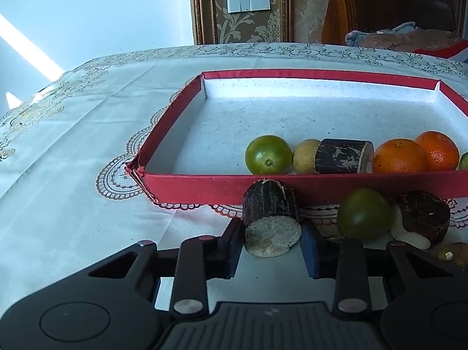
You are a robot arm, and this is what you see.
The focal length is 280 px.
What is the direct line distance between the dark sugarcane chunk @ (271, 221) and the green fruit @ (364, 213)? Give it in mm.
Approx. 55 mm.

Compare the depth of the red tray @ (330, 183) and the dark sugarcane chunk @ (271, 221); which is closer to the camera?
The dark sugarcane chunk.

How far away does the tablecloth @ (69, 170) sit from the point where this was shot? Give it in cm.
Approx. 22.4 cm.

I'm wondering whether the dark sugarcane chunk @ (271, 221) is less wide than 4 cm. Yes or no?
Yes.

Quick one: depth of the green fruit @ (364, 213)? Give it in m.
Approx. 0.153 m.

